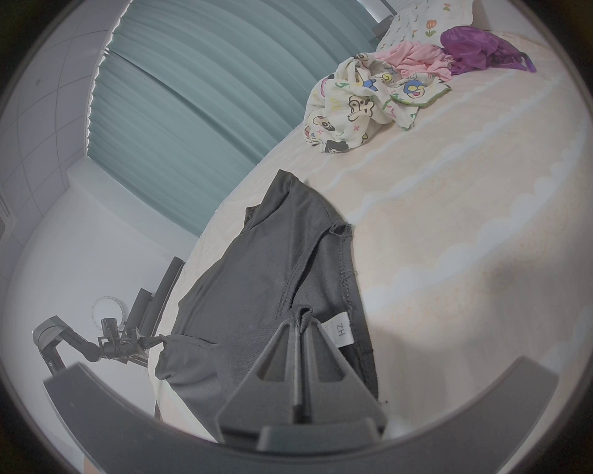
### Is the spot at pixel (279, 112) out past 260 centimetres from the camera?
no

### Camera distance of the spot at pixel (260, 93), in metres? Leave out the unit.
1.003

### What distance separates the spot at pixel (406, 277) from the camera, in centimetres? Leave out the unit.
8.2

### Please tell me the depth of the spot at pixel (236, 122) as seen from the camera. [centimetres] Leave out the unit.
117.9

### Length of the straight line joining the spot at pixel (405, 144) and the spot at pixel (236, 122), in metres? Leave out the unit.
1.534

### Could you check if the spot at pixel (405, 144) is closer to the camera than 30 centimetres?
yes

